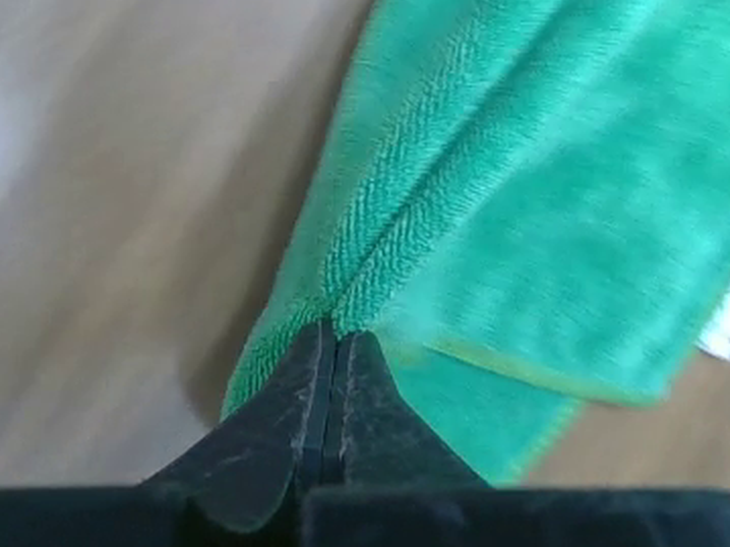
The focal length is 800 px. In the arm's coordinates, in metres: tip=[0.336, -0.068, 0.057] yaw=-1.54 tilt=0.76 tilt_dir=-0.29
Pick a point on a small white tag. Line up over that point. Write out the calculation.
Small white tag: at (728, 326)
Spot straight below the gripper: (320, 321)
Gap right in the image ≈ 0.131 m
Gap up in the image ≈ -0.020 m
Image right, in the arm's axes = (cos(yaw), sin(yaw)) = (cos(-1.54), sin(-1.54)) = (0.031, -1.000)
Image up, in the arm's axes = (-sin(yaw), cos(yaw)) = (1.000, 0.031)
Move = gap right * image right + gap up * image up = 0.131 * (0.031, -1.000) + (-0.020) * (1.000, 0.031) = (-0.016, -0.132) m
New position = tip + move = (0.336, -0.068) + (-0.016, -0.132) = (0.320, -0.200) m
Distance to move = sqrt((-0.016)^2 + (-0.132)^2) = 0.133 m
Lined up before the move (within 0.02 m)? 0.133 >= 0.02, so no
